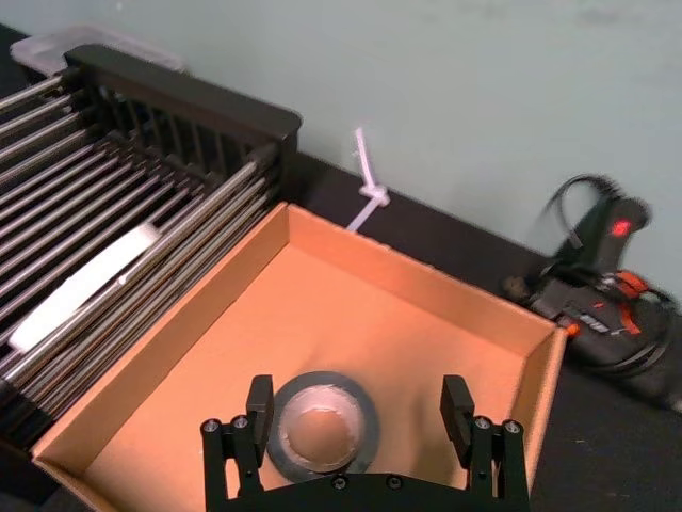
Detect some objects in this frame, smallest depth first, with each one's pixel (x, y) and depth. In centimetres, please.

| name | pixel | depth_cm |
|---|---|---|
| white plastic object | [85, 282] | 19.6 |
| gray tape roll | [367, 449] | 20.9 |
| black electronic device | [619, 328] | 25.0 |
| cardboard box | [302, 292] | 29.8 |
| white plastic object | [377, 194] | 35.7 |
| metal rod rack | [113, 143] | 38.1 |
| white plastic object | [44, 54] | 41.7 |

